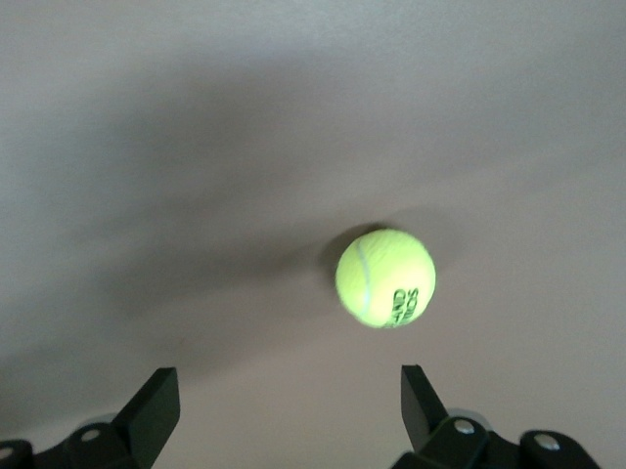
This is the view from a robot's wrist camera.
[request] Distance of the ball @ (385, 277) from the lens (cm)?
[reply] 24.4
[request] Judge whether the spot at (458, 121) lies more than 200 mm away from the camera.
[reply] Yes
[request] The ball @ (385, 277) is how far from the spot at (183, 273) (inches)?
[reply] 6.1
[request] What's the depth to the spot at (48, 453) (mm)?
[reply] 104
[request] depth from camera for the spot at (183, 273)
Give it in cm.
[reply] 29.1
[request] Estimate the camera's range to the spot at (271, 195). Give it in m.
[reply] 0.271
